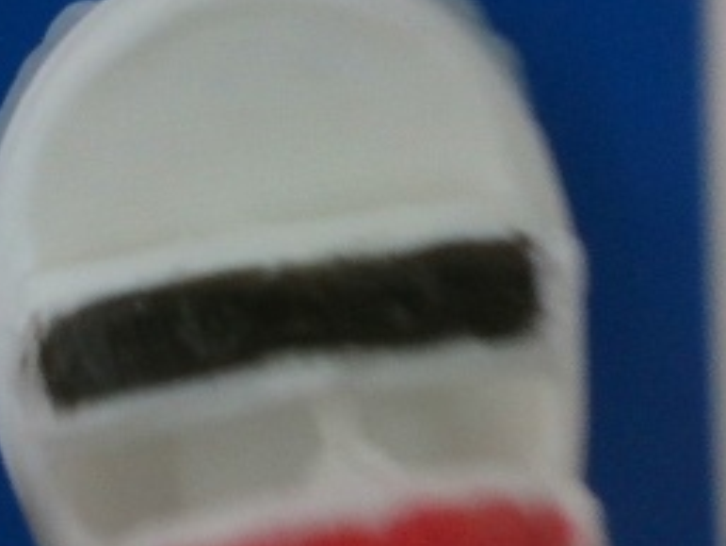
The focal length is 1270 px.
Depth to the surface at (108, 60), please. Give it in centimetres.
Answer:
about 11.5 centimetres
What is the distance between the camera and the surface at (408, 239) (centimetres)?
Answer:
about 11.5 centimetres
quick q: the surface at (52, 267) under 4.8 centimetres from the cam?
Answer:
no
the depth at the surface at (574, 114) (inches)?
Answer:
about 5.0 inches
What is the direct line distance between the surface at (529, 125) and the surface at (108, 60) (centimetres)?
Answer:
about 4.1 centimetres
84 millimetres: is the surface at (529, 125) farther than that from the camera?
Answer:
yes
